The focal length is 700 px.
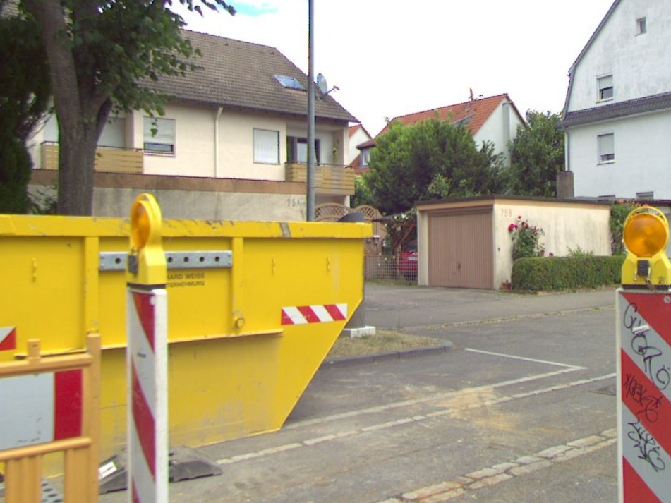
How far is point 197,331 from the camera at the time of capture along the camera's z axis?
5306 millimetres

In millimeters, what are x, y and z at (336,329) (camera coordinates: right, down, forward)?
(26, 1161, 10920)

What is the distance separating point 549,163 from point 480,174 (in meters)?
14.1

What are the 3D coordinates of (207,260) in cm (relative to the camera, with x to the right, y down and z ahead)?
(-94, 6, 529)

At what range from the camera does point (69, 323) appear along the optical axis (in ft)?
15.6

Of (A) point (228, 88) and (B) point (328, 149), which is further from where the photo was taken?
(B) point (328, 149)

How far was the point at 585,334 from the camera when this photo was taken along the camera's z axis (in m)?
11.2

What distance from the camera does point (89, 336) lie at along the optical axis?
15.7 feet

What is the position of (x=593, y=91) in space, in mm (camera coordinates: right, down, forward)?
(13134, -7841, 34768)

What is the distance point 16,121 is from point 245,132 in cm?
1629

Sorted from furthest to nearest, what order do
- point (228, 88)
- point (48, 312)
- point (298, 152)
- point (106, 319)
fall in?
point (298, 152) > point (228, 88) > point (106, 319) > point (48, 312)

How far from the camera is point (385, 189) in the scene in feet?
104

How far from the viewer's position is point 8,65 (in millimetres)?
9945

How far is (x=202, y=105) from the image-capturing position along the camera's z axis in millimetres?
25266

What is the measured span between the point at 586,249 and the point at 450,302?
7.64 meters

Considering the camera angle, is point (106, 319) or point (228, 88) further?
point (228, 88)

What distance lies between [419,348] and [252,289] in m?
4.28

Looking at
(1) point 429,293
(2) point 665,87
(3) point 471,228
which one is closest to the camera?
(1) point 429,293

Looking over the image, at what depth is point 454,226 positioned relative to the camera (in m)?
20.5

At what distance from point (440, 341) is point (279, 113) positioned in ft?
62.3

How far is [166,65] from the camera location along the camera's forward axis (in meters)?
7.52

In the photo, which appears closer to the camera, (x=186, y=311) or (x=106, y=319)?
(x=106, y=319)

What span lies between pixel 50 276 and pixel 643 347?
809cm
